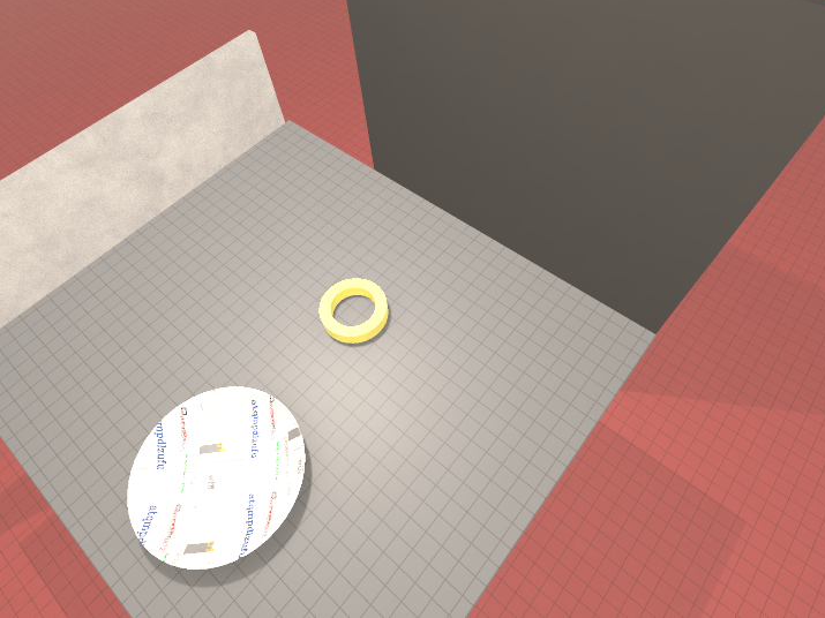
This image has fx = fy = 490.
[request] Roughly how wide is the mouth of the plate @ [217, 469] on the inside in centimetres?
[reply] 24cm.
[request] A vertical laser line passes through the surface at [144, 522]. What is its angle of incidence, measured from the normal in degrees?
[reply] 41°.
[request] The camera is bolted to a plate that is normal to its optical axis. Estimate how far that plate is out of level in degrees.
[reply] 31°.
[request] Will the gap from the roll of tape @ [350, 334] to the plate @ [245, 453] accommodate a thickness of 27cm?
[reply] No.
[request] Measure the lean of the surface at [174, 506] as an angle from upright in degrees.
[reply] 90°.
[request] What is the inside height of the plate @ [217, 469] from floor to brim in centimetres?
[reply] 3cm.
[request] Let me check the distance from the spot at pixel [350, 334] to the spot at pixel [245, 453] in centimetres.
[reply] 23cm.
